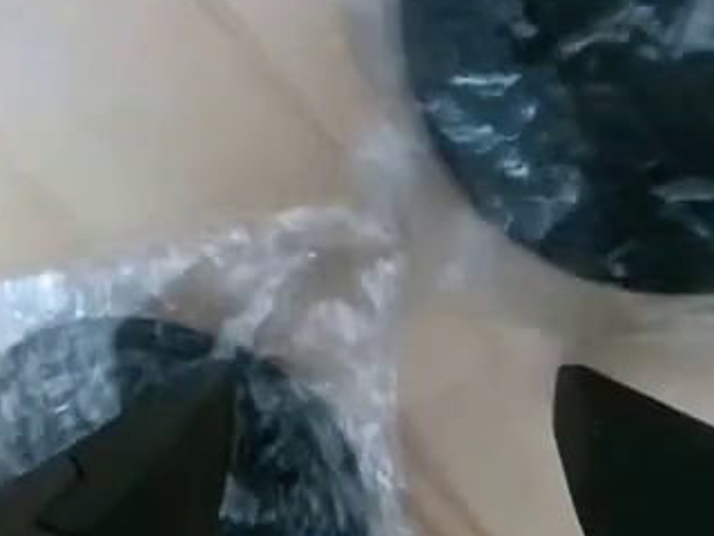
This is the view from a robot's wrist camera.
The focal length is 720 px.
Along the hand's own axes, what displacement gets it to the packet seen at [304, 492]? 0.014 meters to the left; 0.027 meters down; 0.010 meters forward.
